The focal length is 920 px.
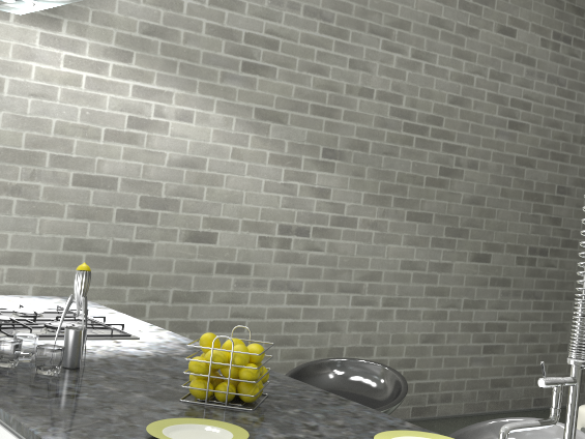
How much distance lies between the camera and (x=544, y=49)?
7.14 meters

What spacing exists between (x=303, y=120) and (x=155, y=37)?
1125 millimetres

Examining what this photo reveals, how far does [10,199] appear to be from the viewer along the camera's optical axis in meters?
4.85

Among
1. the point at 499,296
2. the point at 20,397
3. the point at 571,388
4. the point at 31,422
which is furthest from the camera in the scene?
the point at 499,296

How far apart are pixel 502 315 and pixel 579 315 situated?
5730mm

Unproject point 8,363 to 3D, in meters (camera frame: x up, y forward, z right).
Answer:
(-0.38, 2.52, -0.74)

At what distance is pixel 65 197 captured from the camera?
5.01 metres

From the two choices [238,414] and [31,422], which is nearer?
[31,422]

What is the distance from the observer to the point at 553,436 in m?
2.72

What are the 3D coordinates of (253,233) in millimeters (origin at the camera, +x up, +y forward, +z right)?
(-84, 5713, -238)

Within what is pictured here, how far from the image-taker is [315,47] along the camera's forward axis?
19.2 feet

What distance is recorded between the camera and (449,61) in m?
6.55

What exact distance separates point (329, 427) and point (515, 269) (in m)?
5.21

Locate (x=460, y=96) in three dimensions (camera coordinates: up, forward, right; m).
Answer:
(0.90, 6.64, 1.23)

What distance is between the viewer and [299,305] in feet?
19.6

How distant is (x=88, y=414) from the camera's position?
212 cm

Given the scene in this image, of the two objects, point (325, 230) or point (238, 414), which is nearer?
point (238, 414)

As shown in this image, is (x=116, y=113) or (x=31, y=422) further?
(x=116, y=113)

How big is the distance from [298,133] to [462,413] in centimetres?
262

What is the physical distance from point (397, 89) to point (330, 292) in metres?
1.47

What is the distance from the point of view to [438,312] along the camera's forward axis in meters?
6.70

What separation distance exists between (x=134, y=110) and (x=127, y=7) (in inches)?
22.2

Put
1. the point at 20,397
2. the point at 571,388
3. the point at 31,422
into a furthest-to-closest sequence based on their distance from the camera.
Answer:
the point at 20,397 > the point at 31,422 > the point at 571,388
